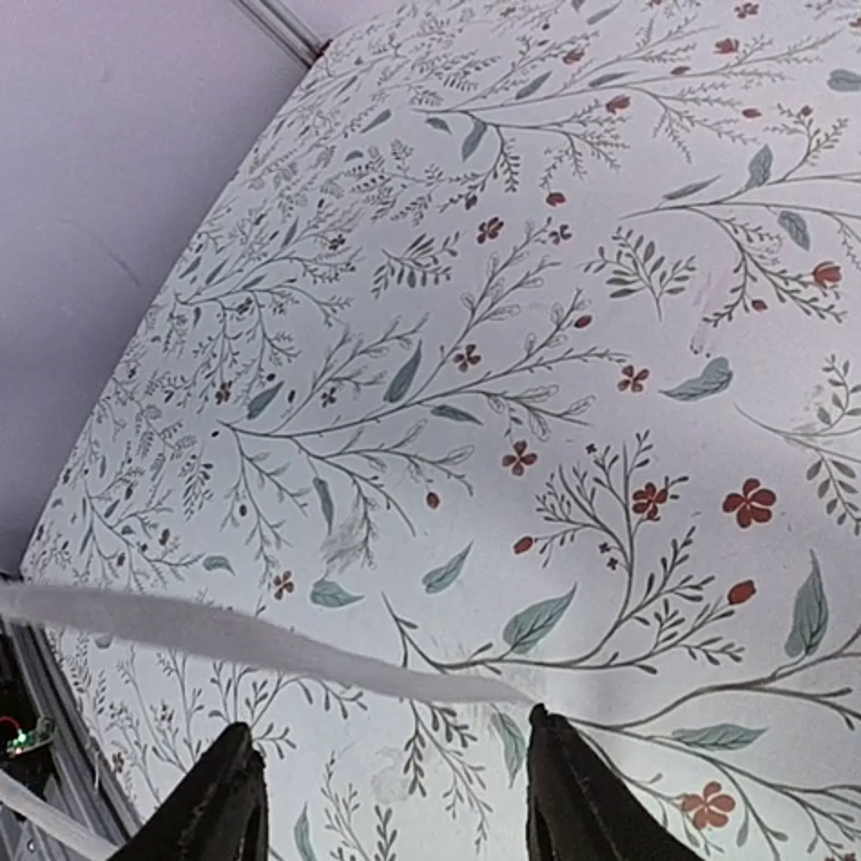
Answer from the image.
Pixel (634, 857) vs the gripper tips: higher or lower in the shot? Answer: lower
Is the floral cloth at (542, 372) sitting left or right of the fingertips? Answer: right
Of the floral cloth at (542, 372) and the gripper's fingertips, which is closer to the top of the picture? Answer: the floral cloth at (542, 372)
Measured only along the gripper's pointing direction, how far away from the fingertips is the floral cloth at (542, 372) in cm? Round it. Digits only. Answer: 18
